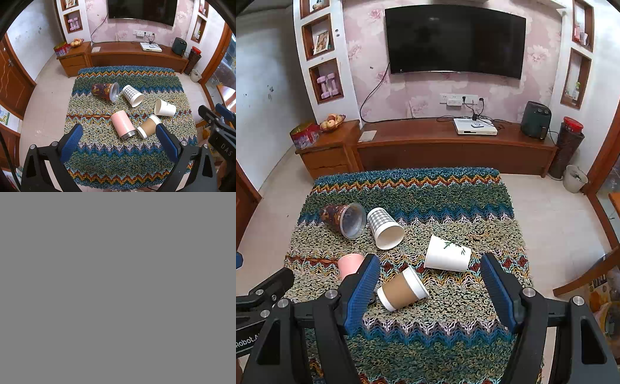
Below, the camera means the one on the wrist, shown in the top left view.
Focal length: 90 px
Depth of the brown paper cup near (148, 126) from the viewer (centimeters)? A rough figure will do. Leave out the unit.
30

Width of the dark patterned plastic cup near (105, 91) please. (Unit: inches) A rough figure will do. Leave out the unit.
3

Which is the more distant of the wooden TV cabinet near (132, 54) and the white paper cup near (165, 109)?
wooden TV cabinet

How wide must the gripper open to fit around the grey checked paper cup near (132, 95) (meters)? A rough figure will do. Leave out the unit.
0.06

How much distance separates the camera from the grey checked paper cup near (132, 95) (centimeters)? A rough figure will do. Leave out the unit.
36

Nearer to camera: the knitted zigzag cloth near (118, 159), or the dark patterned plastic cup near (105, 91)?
knitted zigzag cloth

